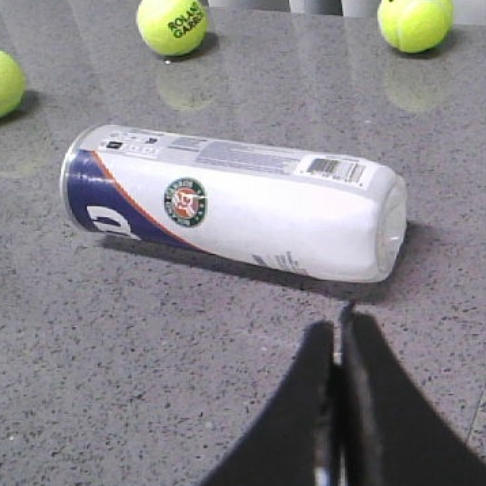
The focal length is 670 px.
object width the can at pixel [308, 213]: 3 inches
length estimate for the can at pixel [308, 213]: 8 inches
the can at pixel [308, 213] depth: 14 inches
